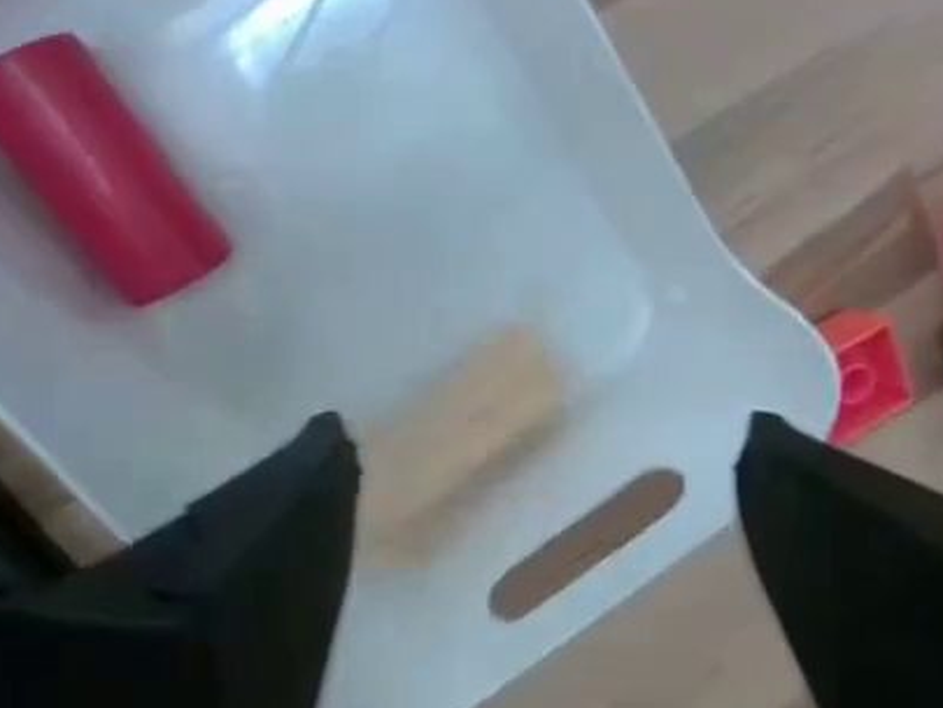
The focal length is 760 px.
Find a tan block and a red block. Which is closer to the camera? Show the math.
Tan block: at (464, 425), depth ≈ 23.6 cm
Red block: at (96, 168), depth ≈ 16.9 cm
Comparison: 16.9 < 23.6
Closer to the camera: red block
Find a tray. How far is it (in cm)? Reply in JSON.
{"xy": [492, 108], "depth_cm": 21.2}
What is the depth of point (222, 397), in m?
0.210
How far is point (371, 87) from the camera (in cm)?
20.3
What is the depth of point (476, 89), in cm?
21.0
